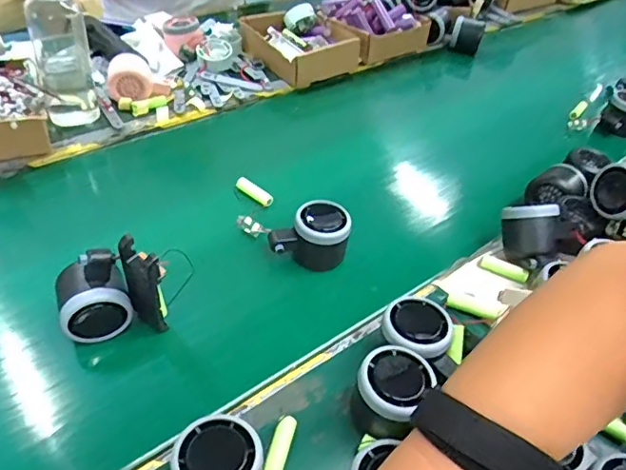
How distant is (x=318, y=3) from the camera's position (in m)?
1.05

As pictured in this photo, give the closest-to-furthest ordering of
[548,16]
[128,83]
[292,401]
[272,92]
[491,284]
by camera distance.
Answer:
[292,401]
[491,284]
[128,83]
[272,92]
[548,16]

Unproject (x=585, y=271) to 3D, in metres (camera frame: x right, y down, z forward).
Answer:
(0.153, 0.021, 0.299)

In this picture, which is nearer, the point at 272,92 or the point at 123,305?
the point at 123,305

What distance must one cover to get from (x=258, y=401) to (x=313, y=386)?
4.7 centimetres

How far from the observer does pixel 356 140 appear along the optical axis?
1.17 m

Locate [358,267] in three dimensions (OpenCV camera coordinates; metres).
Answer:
(0.119, 0.086, 1.401)

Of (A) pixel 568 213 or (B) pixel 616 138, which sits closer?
(A) pixel 568 213

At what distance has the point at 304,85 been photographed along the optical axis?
894mm

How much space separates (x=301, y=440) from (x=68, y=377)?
0.753 feet

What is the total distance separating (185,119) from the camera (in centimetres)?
77.1

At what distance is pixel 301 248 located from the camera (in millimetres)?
568

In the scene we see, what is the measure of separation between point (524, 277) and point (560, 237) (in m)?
0.06

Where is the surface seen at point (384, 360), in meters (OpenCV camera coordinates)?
(0.055, 0.096, 0.410)

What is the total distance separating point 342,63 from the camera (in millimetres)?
933

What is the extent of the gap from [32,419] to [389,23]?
831 millimetres

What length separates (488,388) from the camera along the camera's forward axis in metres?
0.35

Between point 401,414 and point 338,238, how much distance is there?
0.21 m

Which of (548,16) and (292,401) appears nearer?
(292,401)

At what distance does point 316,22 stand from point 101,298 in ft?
2.32

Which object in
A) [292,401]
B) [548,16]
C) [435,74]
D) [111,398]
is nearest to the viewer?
[292,401]

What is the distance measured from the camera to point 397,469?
277 mm

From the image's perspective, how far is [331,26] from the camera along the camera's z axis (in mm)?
960
